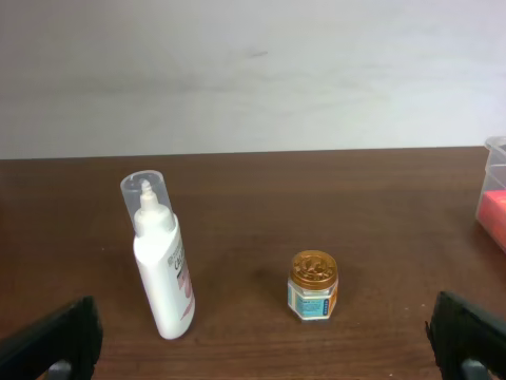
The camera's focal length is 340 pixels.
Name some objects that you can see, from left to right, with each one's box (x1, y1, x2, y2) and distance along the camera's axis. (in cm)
white pump bottle: [121, 171, 195, 339]; 24.0 cm
small glass jar: [288, 250, 338, 320]; 28.0 cm

